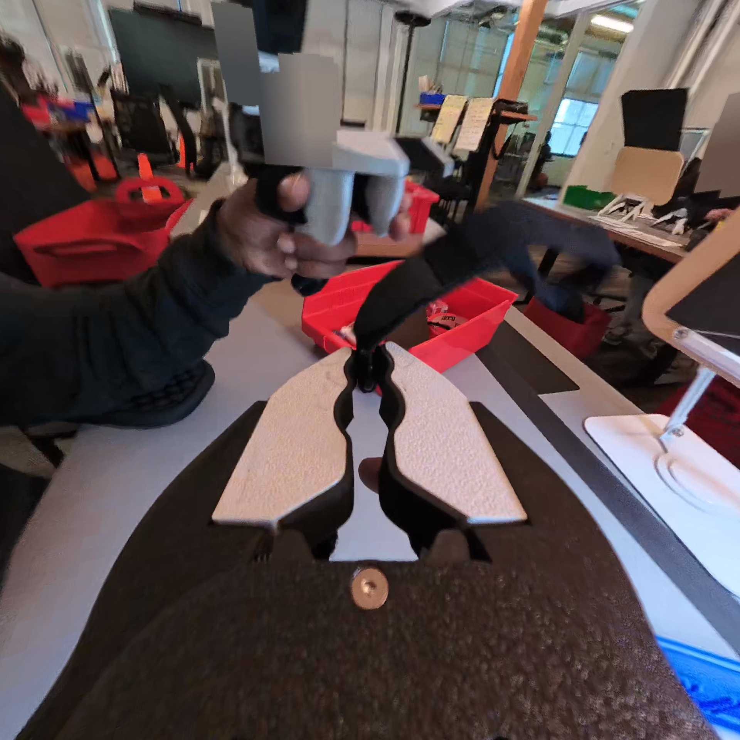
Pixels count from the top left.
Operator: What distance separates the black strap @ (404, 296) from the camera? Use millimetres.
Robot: 109 millimetres
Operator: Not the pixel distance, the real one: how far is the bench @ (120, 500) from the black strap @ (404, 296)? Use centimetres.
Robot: 34.7 centimetres
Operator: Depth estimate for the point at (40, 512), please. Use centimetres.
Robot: 28.1 centimetres
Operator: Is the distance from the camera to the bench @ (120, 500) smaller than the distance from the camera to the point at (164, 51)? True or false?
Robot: true
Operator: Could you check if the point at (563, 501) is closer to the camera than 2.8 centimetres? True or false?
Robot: false
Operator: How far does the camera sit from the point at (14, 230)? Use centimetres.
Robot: 71.3 centimetres
